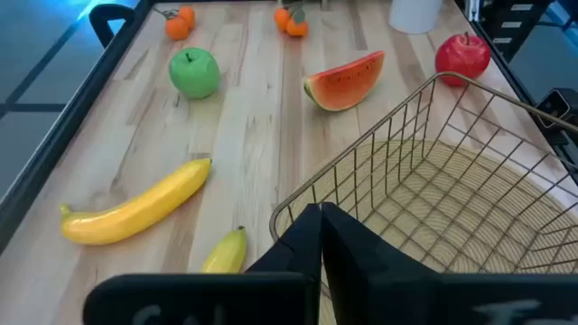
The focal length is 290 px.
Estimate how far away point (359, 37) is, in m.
0.603
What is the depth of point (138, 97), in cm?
50.6
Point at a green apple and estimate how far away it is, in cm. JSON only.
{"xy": [193, 68], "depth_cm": 45.2}
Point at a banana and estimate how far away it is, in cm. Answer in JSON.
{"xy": [91, 228], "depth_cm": 33.0}
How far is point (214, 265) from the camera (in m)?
0.297
